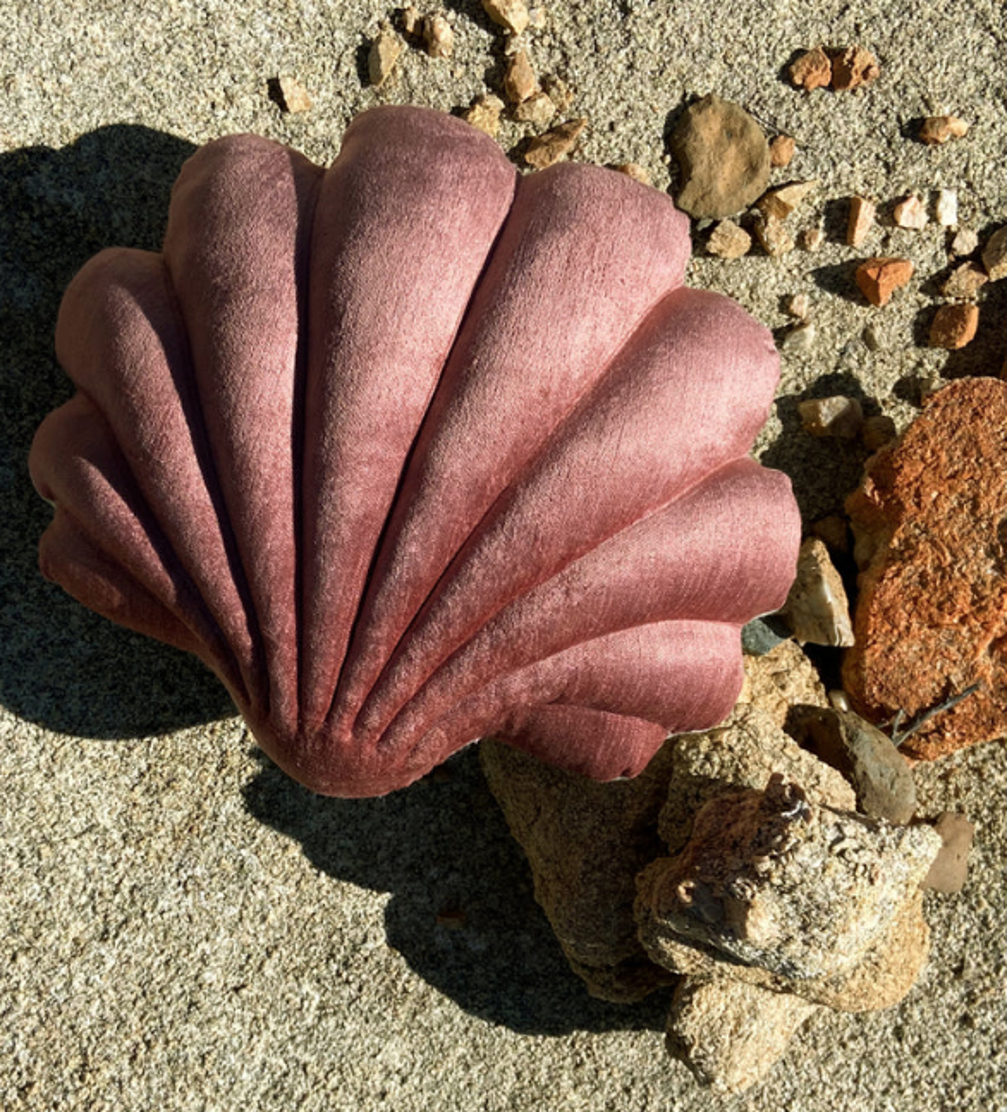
the scallop shell shape width estimate: 37.0 cm
the scallop shell shape distance from viewpoint: 82.9 cm
